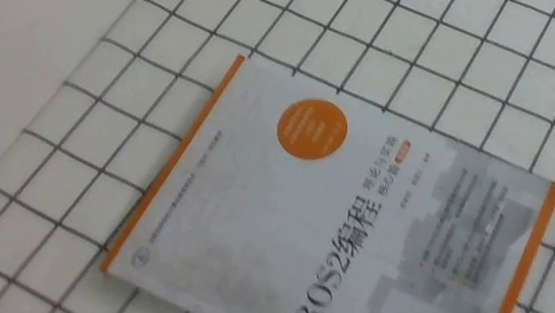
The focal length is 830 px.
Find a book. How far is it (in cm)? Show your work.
Position in the image: (352, 240)
Edge pixels: (168, 165), (510, 312)
Size in the image = sqrt((510 - 168)^2 + (312 - 165)^2) = 372 px
Actual size ≈ 25.8 cm
Depth = focal length * actual size / size in the image = 830 * 25.8 / 372 = 57.6 cm
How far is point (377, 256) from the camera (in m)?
0.562
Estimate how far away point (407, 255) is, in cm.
56.3
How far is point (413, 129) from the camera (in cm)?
61.4
